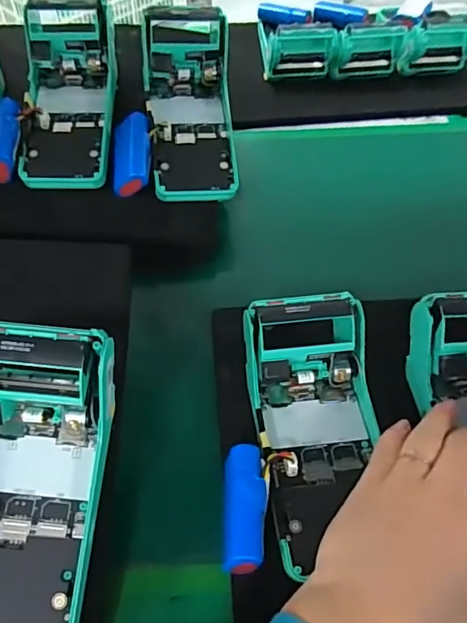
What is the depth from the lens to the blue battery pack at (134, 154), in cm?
44.7
